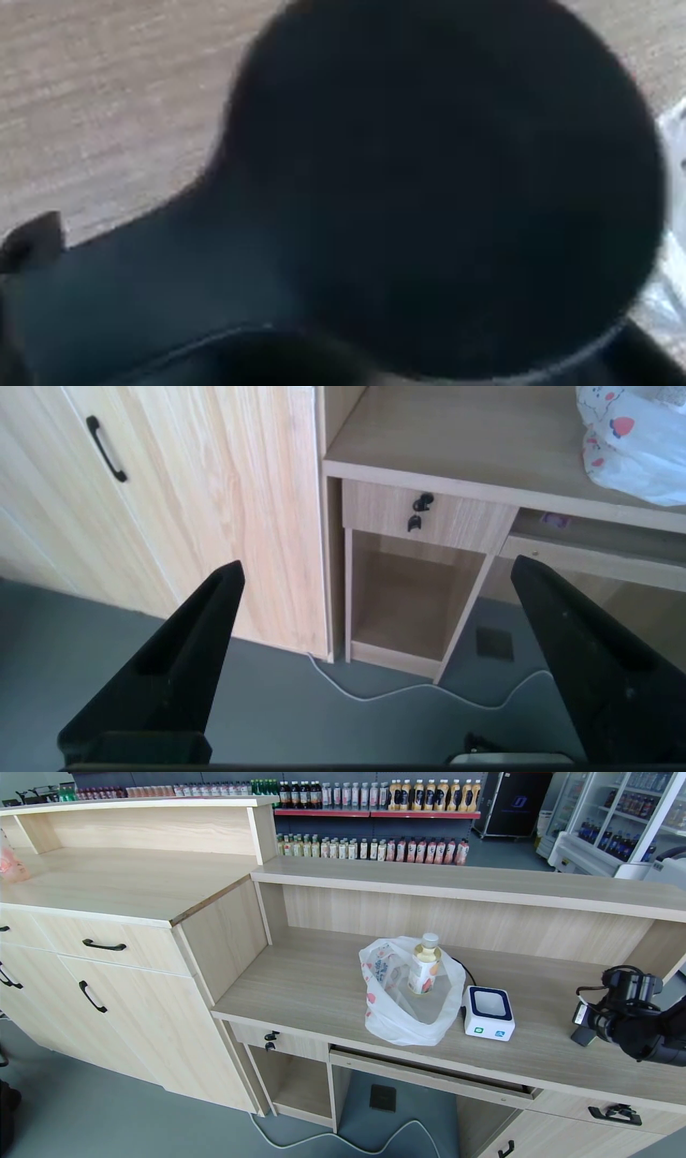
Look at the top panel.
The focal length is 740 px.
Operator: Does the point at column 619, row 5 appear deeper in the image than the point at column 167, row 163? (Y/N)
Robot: Y
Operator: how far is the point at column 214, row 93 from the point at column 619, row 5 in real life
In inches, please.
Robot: about 5.1 inches
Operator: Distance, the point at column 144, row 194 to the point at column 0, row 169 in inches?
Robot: about 1.4 inches
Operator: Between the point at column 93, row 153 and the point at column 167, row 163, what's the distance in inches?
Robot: about 0.8 inches
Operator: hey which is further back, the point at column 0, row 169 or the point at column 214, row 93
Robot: the point at column 214, row 93
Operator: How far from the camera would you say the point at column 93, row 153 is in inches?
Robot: about 7.1 inches
